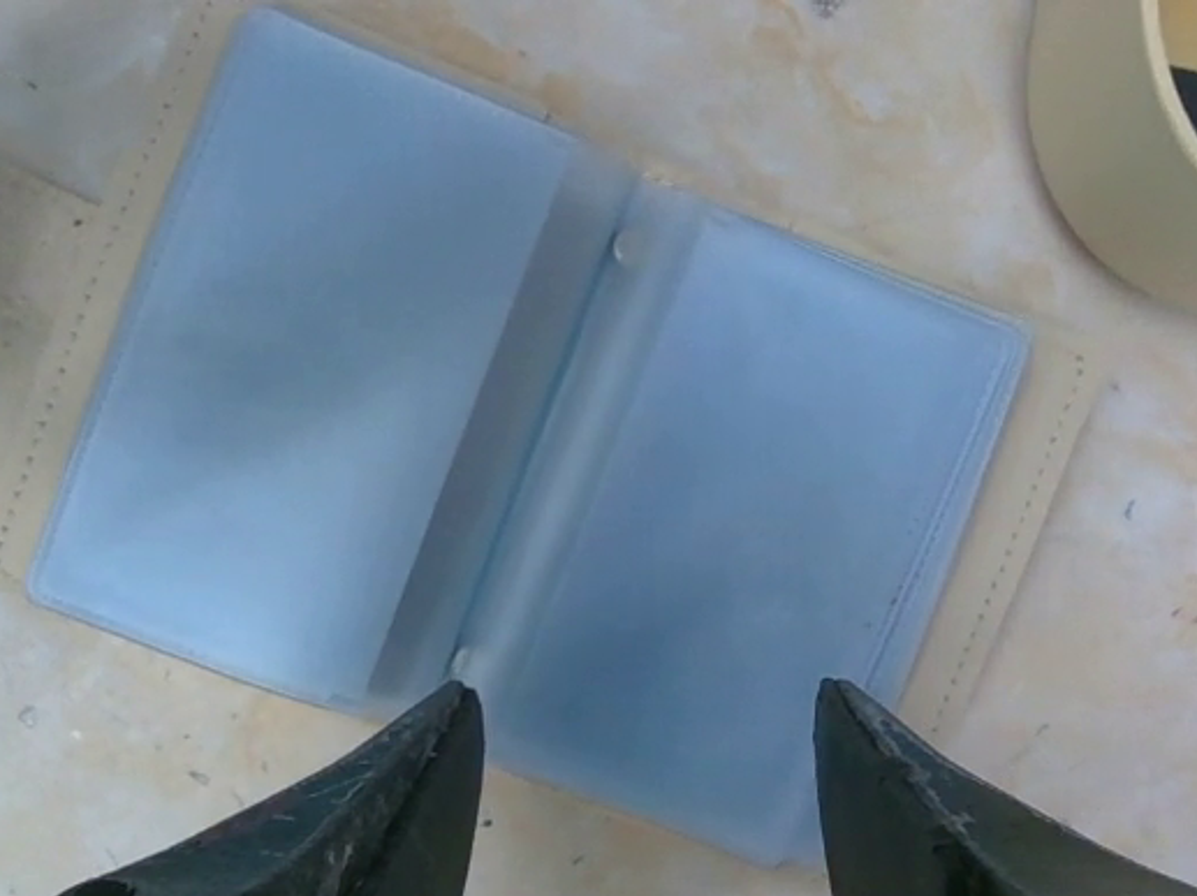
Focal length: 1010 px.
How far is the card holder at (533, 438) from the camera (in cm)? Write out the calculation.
Actual span ≈ 13.8 cm
Edge pixels: (128, 293), (932, 610)
Apparent span = √((932 − 128)² + (610 − 293)²) = 864 px
Distance from the camera = focal length × actual span ÷ apparent span = 1010 × 13.8 ÷ 864 = 16.1 cm
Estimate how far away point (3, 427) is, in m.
0.16
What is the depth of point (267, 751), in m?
0.17
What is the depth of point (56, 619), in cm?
16.1
